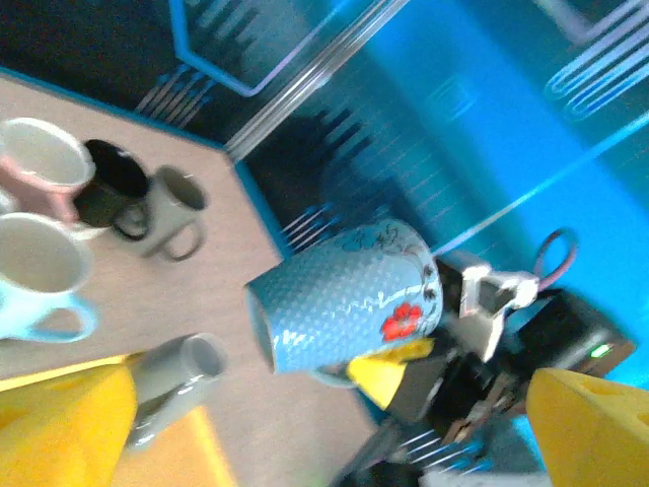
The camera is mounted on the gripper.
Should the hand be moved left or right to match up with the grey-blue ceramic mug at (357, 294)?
right
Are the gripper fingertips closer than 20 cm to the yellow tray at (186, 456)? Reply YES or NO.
NO
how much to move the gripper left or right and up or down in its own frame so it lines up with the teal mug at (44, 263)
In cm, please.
26.0 cm to the left and 10.4 cm down
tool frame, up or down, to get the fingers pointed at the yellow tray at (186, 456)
down
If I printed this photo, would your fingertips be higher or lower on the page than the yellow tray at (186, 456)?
higher
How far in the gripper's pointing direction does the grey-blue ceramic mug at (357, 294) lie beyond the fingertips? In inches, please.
4.6 in
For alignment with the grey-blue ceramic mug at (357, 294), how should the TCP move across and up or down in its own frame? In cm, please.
1.5 cm to the right and 5.3 cm down
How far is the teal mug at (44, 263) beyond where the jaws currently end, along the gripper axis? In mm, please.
235 mm
